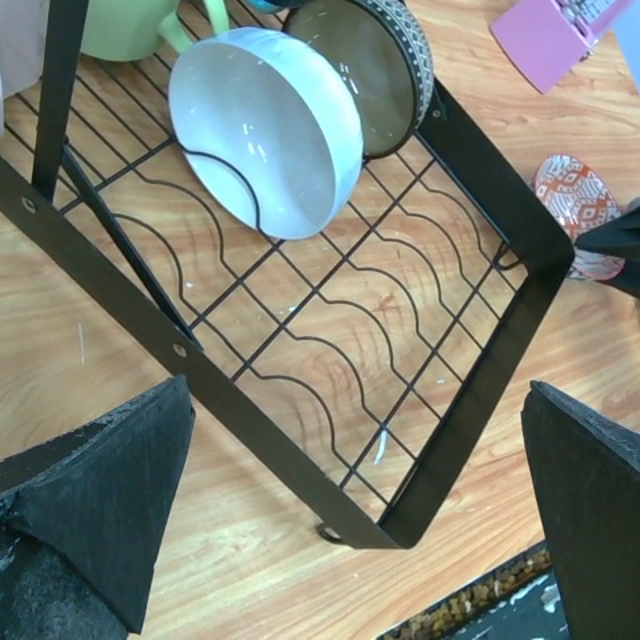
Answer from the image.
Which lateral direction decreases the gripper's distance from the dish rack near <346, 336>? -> left
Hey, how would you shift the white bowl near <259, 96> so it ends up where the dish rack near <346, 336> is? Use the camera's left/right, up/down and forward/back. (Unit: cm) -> right 4.9 cm, then down 14.1 cm, then forward 6.4 cm
